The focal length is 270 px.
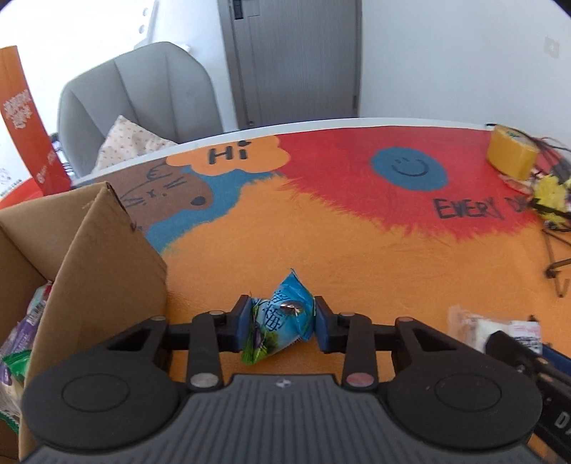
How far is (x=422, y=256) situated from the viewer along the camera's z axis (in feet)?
0.64

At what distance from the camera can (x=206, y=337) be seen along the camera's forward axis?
81 millimetres

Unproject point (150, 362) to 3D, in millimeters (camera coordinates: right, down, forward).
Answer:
(-37, 34, 62)

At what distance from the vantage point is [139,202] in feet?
0.89

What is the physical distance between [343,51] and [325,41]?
0.444 ft

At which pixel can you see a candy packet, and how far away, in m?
[282, 318], 0.138 m

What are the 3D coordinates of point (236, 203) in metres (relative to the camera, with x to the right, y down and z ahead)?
(-0.044, -0.034, 0.250)

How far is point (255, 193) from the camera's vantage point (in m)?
0.26

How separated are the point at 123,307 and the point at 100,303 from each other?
18 mm

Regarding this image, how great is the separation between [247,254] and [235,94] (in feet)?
5.44

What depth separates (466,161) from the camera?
0.925 ft

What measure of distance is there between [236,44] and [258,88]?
0.34 meters

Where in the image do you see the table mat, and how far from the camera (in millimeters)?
(357, 250), 204 millimeters

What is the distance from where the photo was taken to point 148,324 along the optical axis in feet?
0.28

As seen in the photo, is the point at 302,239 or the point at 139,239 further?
the point at 302,239

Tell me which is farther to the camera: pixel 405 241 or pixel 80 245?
pixel 405 241

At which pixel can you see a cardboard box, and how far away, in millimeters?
[89,268], 94 millimeters

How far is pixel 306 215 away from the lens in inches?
9.17

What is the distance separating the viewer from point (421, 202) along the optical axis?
0.23m

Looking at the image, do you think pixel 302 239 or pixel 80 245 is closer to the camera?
pixel 80 245
